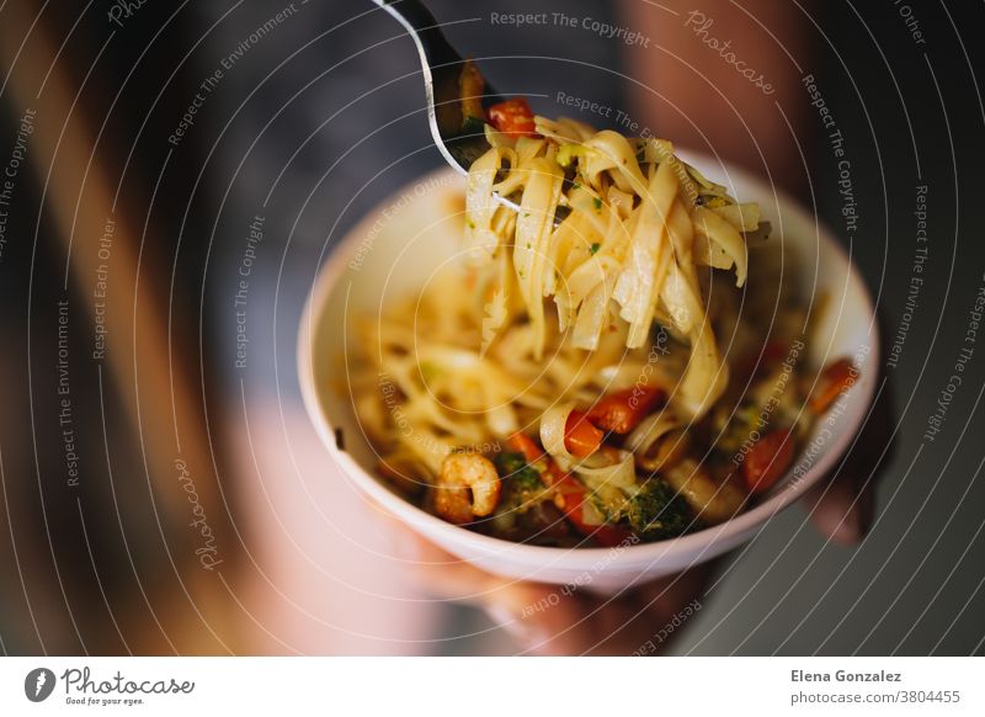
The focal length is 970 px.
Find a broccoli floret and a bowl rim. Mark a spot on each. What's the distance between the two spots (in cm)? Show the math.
Broccoli floret: at (658, 511), depth ≈ 26.6 cm
Bowl rim: at (578, 554), depth ≈ 24.7 cm
Difference across the image ≈ 2.5 cm
Depth difference = 26.6 - 24.7 = 1.9 cm
Total distance = sqrt(difference across the image^2 + depth difference^2) = sqrt(2.5^2 + 1.9^2) = 3.1 cm
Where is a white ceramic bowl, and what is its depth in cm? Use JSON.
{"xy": [431, 243], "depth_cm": 28.2}
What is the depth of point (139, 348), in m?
0.276
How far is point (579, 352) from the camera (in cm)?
27.7
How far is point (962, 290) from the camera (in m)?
0.279
